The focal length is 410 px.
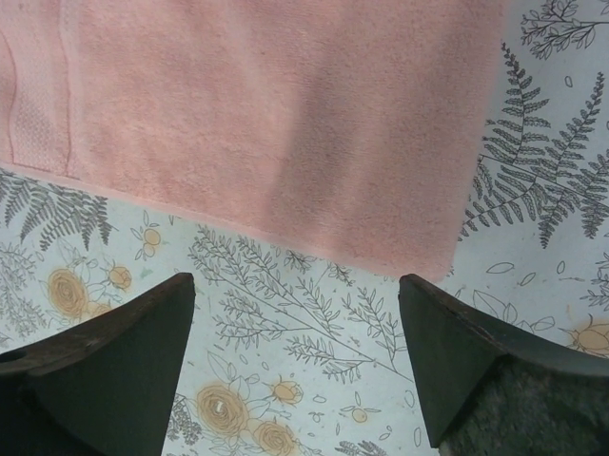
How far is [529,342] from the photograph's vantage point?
0.278ft

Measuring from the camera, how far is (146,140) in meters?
0.249

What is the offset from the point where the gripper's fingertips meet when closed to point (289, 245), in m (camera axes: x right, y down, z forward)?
(-0.005, -0.009, 0.091)

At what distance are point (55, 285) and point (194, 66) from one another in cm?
20.5

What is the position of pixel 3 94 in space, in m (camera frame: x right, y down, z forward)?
(-0.203, -0.090, 0.273)

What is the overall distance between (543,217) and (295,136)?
128 mm

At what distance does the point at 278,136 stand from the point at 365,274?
89mm

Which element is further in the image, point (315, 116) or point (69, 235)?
point (69, 235)

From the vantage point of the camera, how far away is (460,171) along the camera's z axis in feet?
0.664

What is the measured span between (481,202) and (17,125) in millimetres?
298

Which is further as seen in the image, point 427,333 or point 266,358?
point 266,358

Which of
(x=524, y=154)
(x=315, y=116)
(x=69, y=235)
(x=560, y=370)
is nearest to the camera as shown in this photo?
(x=560, y=370)

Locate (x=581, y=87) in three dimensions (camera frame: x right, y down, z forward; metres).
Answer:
(0.120, -0.061, 0.180)

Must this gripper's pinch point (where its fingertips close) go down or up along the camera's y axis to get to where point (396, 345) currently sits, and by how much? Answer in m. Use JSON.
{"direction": "down", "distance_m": 0.047}

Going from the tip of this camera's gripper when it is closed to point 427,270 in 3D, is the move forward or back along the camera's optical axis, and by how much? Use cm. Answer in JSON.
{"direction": "forward", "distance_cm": 6.8}

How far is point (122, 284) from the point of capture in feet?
0.948

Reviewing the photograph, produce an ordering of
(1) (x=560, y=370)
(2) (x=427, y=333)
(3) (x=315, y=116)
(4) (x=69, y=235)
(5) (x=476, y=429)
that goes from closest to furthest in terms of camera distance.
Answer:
1. (1) (x=560, y=370)
2. (5) (x=476, y=429)
3. (2) (x=427, y=333)
4. (3) (x=315, y=116)
5. (4) (x=69, y=235)

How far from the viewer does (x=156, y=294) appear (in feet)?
0.390

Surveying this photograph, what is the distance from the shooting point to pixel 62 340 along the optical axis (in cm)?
8.5

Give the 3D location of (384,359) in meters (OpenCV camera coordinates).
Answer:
(0.046, 0.075, 0.235)

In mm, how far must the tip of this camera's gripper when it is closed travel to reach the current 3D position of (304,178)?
89

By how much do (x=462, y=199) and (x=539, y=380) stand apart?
0.503ft

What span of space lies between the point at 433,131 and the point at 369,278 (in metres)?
0.084

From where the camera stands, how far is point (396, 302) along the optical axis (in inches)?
8.92

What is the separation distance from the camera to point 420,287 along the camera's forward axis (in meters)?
0.125

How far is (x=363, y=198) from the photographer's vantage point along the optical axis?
0.716ft

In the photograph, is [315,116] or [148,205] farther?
[148,205]
